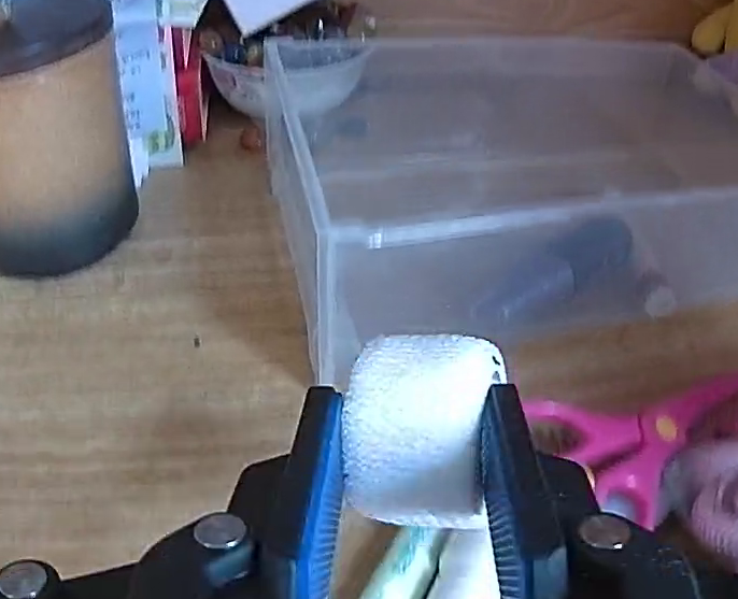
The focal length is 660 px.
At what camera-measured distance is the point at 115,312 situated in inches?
11.03

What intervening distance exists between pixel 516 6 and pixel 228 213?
10.77 inches

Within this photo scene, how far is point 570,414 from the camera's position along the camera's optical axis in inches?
8.13

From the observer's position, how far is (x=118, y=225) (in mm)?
302

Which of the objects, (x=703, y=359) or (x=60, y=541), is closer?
(x=60, y=541)

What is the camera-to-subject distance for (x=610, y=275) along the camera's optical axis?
0.256 m

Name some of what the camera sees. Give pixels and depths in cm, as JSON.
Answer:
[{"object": "brown lidded mug", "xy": [27, 126], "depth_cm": 23.5}, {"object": "white tape roll", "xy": [415, 438], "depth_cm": 11.7}]

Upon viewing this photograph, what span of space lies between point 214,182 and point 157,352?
0.419ft

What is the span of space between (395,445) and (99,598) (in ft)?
0.198

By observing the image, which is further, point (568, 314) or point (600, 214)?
point (568, 314)

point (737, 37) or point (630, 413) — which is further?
point (737, 37)

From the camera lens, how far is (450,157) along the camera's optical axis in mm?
381

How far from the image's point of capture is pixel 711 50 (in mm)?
461

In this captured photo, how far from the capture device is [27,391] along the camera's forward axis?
0.242 metres

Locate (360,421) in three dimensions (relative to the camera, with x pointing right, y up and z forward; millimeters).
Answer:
(-2, -22, 120)

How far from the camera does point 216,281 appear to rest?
0.298 m

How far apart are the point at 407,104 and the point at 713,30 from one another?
0.300 meters

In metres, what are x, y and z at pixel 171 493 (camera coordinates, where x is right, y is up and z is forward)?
(-0.069, -0.068, 0.217)
